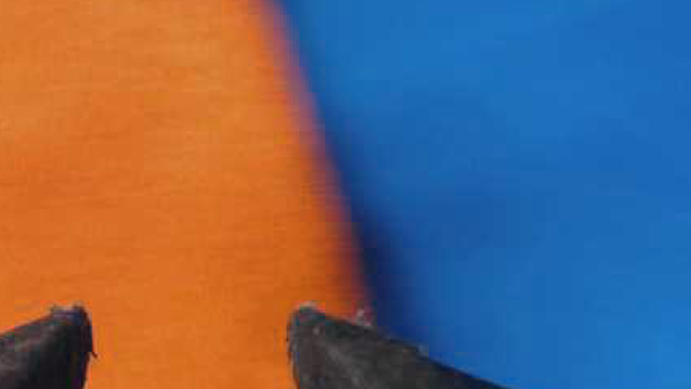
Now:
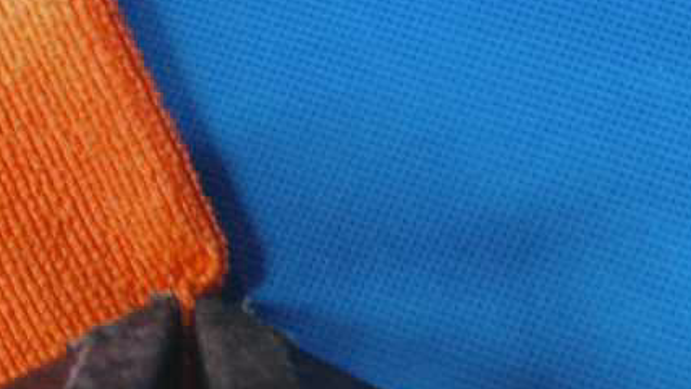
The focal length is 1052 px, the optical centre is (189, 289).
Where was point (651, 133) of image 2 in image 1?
out of view
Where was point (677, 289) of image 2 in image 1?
out of view
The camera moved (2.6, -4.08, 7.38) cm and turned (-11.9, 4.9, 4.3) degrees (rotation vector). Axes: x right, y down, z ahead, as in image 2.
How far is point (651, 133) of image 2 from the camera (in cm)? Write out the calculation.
Match in image 1: out of view, so can't triangulate
Depth ≈ 16.8 cm
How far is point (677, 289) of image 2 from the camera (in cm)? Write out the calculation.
Match in image 1: out of view, so can't triangulate
Depth ≈ 16.5 cm
